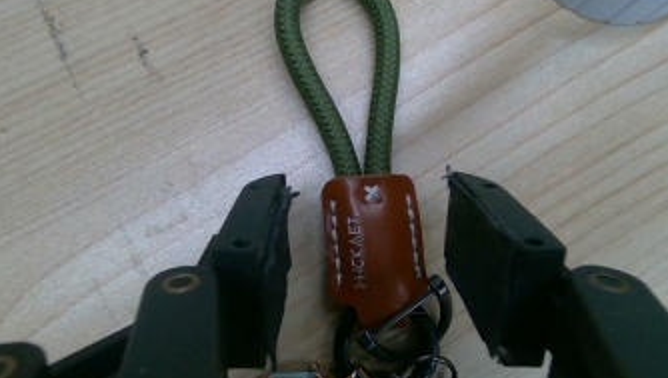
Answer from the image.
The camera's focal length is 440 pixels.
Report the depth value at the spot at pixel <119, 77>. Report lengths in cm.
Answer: about 12.2 centimeters
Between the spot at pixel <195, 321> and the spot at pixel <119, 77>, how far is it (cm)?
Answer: about 9.1 centimeters
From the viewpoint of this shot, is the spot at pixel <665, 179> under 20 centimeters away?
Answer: yes
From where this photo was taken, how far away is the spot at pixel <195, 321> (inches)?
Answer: about 2.4 inches
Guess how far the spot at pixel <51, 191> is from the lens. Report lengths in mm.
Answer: about 119 millimeters
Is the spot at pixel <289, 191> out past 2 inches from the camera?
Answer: yes
